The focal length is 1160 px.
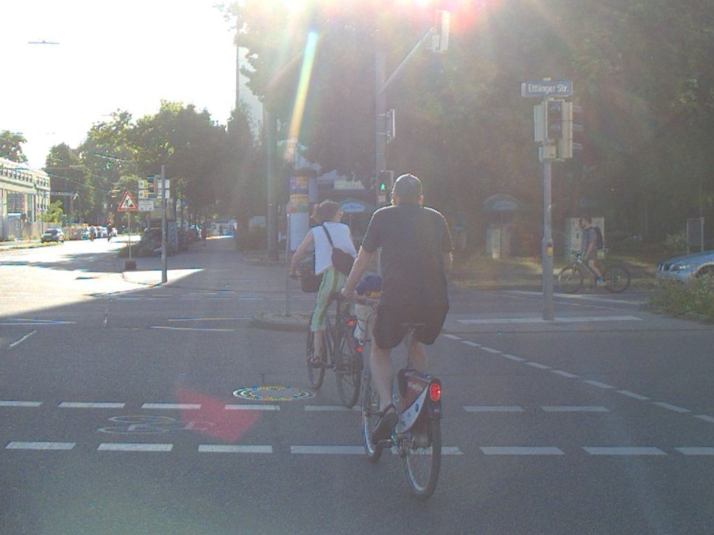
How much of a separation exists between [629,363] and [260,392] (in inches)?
172

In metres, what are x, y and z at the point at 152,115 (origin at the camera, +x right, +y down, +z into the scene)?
(-12.62, -8.96, 70.61)

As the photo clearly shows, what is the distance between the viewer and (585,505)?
6.72 metres

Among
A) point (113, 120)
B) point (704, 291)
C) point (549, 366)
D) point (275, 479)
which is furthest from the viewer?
point (113, 120)

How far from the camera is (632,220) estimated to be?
64.3 meters

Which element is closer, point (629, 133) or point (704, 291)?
point (704, 291)

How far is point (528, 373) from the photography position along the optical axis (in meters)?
12.2

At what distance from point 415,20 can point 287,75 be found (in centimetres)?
530

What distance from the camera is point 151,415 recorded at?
9396 mm

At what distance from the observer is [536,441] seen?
865 cm

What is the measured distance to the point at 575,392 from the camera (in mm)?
10988

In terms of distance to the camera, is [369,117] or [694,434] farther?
[369,117]

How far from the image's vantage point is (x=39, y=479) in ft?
23.2

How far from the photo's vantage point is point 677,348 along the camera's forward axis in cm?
1418

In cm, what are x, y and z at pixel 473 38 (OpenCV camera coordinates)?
(360, -674, 3588)

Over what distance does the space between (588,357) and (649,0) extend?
2266cm

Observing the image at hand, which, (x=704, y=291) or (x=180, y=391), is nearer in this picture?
(x=180, y=391)

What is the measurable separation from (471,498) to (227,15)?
39.1 m

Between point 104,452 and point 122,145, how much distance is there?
63.3 metres

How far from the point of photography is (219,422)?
30.0ft

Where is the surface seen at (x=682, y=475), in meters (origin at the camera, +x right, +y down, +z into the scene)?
(2.05, 1.25, 7.56)

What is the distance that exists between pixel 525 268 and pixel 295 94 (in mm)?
9742

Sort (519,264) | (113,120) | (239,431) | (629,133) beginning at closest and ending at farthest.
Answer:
1. (239,431)
2. (629,133)
3. (519,264)
4. (113,120)
